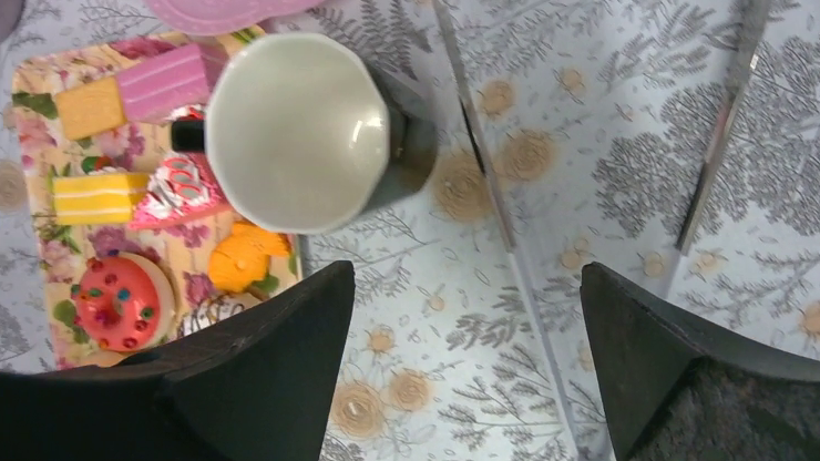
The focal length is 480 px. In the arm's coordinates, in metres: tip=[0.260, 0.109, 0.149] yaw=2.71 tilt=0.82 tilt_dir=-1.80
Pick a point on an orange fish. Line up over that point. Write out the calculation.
Orange fish: pixel (244, 249)
Spot straight below the gripper: (520, 226)
Gap right in the image ≈ -0.177 m
Gap up in the image ≈ -0.015 m
Image right, in the arm's axes = (cos(yaw), sin(yaw)) = (cos(2.71), sin(2.71)) = (-0.908, 0.418)
Image up, in the arm's axes = (-sin(yaw), cos(yaw)) = (-0.418, -0.908)
Move = gap right * image right + gap up * image up = -0.177 * (-0.908, 0.418) + (-0.015) * (-0.418, -0.908) = (0.167, -0.060) m
Target = tip + move = (0.260, 0.109) + (0.167, -0.060) = (0.427, 0.049) m
Length of the move = sqrt(0.167^2 + (-0.060)^2) = 0.177 m
Lined up before the move (within 0.02 m)? 0.177 >= 0.02, so no
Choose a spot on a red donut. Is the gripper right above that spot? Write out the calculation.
Red donut: pixel (123, 293)
Spot straight below the gripper: (520, 226)
Gap right in the image ≈ -0.255 m
Gap up in the image ≈ -0.044 m
Image right, in the arm's axes = (cos(yaw), sin(yaw)) = (cos(2.71), sin(2.71)) = (-0.908, 0.418)
Image up, in the arm's axes = (-sin(yaw), cos(yaw)) = (-0.418, -0.908)
Move = gap right * image right + gap up * image up = -0.255 * (-0.908, 0.418) + (-0.044) * (-0.418, -0.908) = (0.250, -0.067) m
Target = tip + move = (0.260, 0.109) + (0.250, -0.067) = (0.510, 0.042) m
Length of the move = sqrt(0.250^2 + (-0.067)^2) = 0.259 m
Lined up (within 0.02 m)? 0.259 >= 0.02, so no
